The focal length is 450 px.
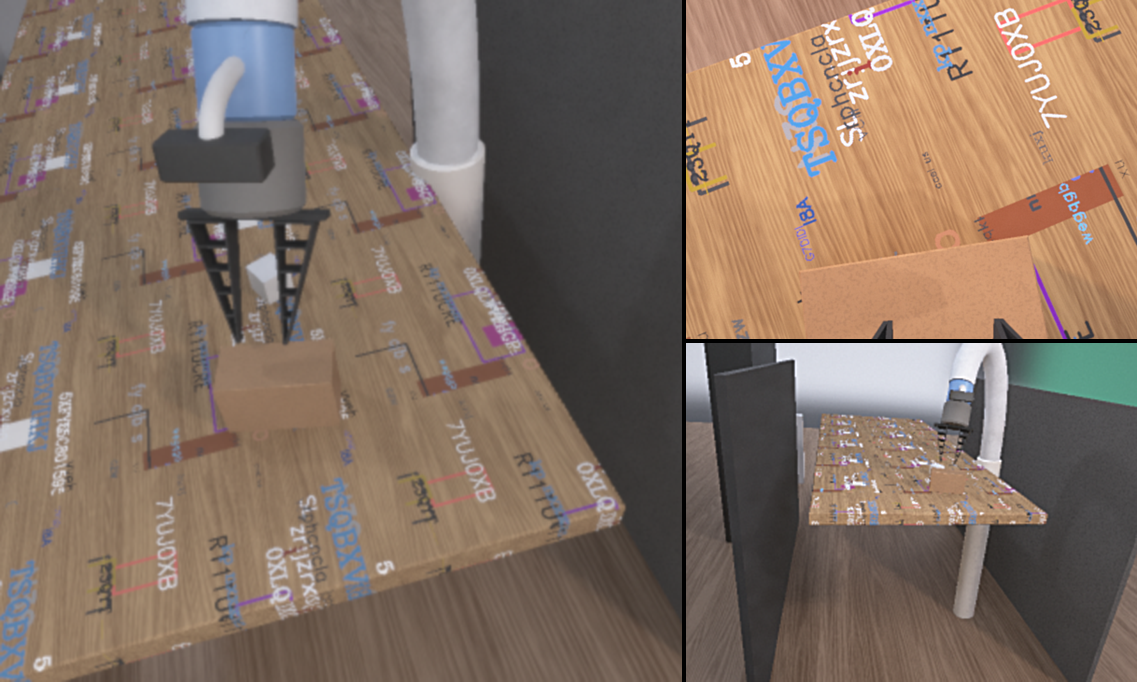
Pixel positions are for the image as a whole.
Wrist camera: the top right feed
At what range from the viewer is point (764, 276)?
0.237 m

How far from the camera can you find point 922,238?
244mm

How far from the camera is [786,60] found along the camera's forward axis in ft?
0.859

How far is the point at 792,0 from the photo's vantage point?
3.313 ft

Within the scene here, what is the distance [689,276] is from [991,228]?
0.536 ft

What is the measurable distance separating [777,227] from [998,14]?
178 millimetres

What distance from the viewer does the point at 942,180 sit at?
25.0cm

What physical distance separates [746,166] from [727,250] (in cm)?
4.6

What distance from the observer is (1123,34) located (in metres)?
0.271

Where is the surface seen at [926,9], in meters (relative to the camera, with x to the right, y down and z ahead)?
(0.009, -0.095, 0.271)

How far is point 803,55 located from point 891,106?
6.0 cm

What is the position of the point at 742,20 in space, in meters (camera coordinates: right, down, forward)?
(-0.373, -0.327, 0.997)

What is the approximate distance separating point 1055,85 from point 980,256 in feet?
0.417

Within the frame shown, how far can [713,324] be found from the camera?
0.232m

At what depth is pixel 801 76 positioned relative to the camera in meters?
0.260

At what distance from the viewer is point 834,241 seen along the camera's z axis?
0.794 ft

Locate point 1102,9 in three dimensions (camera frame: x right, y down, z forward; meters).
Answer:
(0.115, -0.096, 0.274)
